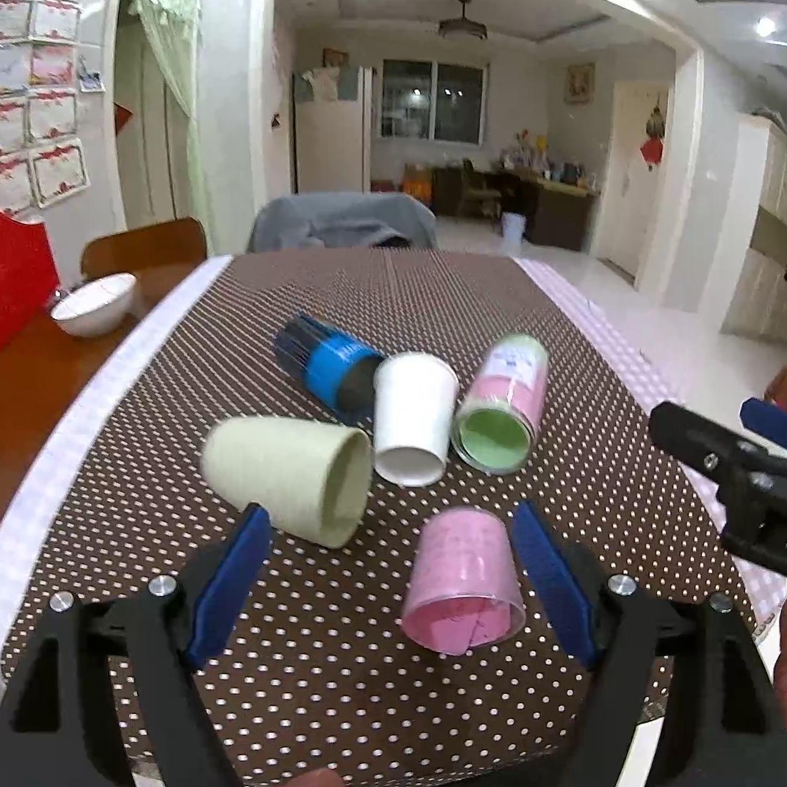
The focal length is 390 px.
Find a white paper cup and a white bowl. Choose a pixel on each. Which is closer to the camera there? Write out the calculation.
White paper cup: at (415, 384), depth: about 29.7 cm
White bowl: at (93, 311), depth: about 45.0 cm
Depths: 29.7 < 45.0
Closer: white paper cup
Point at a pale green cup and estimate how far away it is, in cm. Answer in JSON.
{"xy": [308, 472], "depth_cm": 21.0}
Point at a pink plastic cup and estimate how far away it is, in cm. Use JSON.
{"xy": [464, 595], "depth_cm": 16.7}
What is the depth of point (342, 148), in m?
3.12
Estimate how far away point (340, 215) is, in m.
0.94
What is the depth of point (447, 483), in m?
0.30
